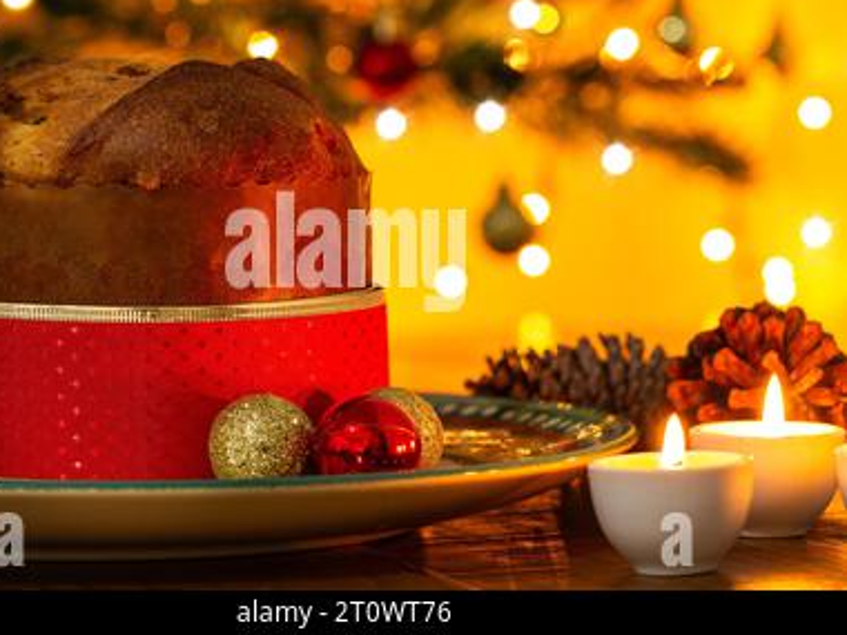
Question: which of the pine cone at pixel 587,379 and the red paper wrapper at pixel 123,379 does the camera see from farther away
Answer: the pine cone

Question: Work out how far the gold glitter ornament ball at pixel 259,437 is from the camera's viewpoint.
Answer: ~114.0 cm

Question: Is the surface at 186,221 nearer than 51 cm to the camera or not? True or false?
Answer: false

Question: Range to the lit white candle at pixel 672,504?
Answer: ~108.0 cm

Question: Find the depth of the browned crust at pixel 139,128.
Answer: ~116.3 cm

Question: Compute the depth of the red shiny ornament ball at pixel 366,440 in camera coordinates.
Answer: ~113.5 cm

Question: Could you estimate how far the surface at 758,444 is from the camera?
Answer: ~116.0 cm

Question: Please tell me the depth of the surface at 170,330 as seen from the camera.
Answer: ~116.3 cm

